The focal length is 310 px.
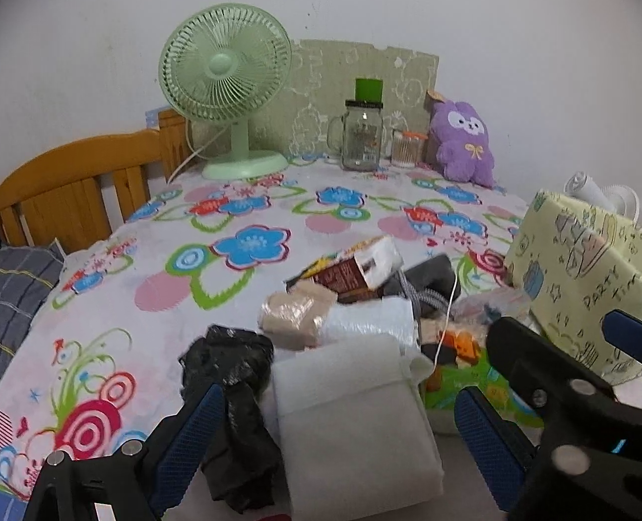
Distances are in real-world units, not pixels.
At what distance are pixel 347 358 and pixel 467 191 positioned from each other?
19.55 inches

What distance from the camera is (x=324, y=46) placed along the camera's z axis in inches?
22.12

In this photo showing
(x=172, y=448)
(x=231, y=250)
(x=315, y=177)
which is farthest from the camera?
(x=315, y=177)

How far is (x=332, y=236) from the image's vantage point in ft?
1.093

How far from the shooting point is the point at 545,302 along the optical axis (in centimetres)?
20.1

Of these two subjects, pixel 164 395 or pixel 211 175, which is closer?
pixel 164 395

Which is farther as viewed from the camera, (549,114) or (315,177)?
(549,114)

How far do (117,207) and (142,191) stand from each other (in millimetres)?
115

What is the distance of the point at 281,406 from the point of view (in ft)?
0.431

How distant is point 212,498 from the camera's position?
9.6 centimetres

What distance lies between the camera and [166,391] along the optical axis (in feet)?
0.527

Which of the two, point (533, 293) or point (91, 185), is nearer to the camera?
point (533, 293)

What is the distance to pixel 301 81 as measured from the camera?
1.982ft

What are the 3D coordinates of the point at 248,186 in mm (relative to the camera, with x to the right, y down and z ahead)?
(-120, -124, 488)

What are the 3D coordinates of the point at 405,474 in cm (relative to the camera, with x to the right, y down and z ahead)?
(3.5, 8.9, 10.1)

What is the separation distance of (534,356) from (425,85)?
2.355ft

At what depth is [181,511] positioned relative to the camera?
97 mm

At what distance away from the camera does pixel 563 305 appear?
0.178m

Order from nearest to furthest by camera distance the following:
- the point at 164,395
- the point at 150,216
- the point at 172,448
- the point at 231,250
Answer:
the point at 172,448 → the point at 164,395 → the point at 231,250 → the point at 150,216

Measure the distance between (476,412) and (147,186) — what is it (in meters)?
0.827

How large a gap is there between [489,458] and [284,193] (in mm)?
435

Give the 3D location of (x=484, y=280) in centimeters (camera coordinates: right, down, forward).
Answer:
(16.1, 1.6, 27.0)

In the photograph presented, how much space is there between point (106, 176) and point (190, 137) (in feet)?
0.887
